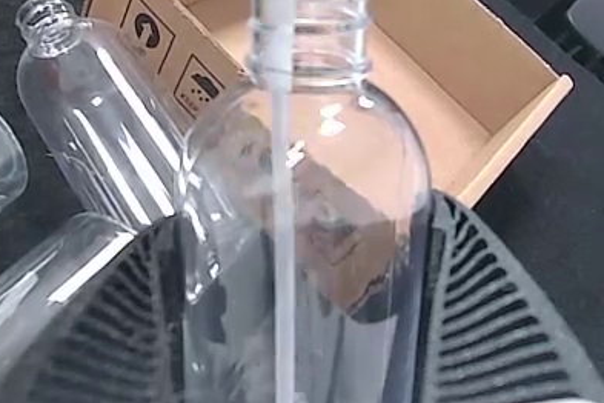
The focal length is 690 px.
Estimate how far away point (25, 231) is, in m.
0.216
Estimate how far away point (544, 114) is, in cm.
30.4
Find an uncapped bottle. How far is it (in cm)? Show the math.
Location: (85, 93)
Edge pixels: (45, 141), (149, 74)
Size in pixels = sqrt((149 - 45)**2 + (141 - 74)**2) = 124 px
Real size ~ 4.2 cm
Distance from the camera = focal length * real size / size in pixels = 690 * 4.2 / 124 = 23.4 cm
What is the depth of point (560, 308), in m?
0.304
